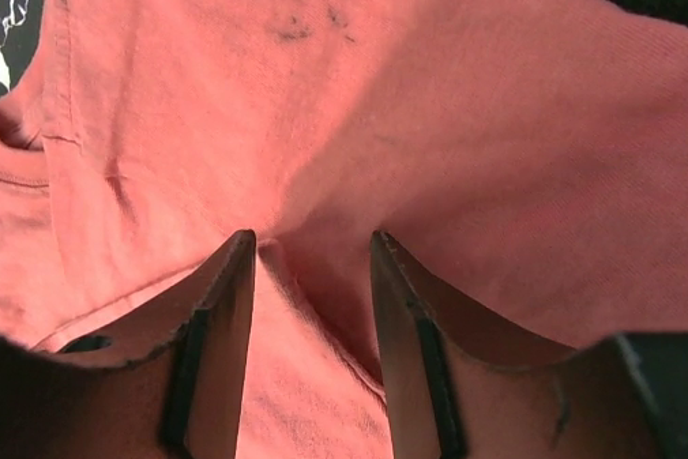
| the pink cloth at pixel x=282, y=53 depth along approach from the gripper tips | 38 millimeters |
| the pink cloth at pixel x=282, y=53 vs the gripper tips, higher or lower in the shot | higher |
